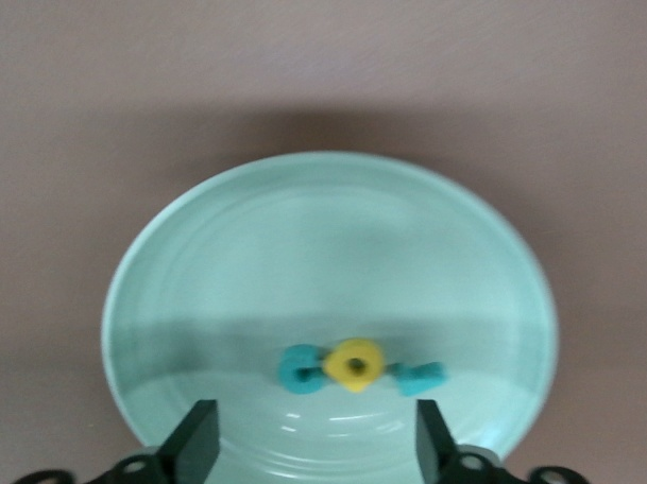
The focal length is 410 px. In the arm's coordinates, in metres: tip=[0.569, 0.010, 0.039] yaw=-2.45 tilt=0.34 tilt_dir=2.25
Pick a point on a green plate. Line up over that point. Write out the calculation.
Green plate: pixel (317, 248)
Where the gripper would land: (321, 355)
Offset right in the picture: about 0.001 m
Offset up in the picture: about 0.054 m
Picture right, in the arm's axes = (cos(yaw), sin(yaw)) = (cos(-2.45), sin(-2.45)) = (-0.770, -0.638)
Picture up, in the arm's axes = (-sin(yaw), cos(yaw)) = (0.638, -0.770)
Move = offset right * picture right + offset up * picture up = 0.001 * (-0.770, -0.638) + 0.054 * (0.638, -0.770) = (0.034, -0.042) m
New position = tip + move = (0.569, 0.010) + (0.034, -0.042) = (0.603, -0.032) m
Length of the move = sqrt(0.034^2 + (-0.042)^2) = 0.054 m
Lined up already (within 0.02 m)? 0.054 >= 0.02, so no
